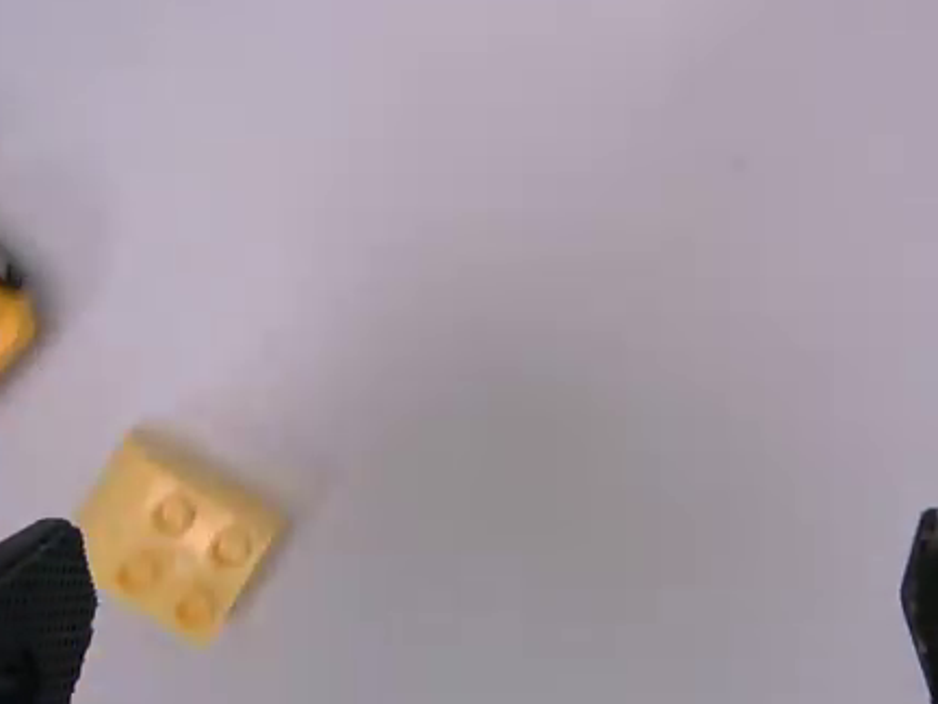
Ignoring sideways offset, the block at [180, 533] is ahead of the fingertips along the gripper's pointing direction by 8.3 centimetres.
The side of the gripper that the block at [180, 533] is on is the left.
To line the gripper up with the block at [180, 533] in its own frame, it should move 7.5 centimetres to the left and 7.7 centimetres down.
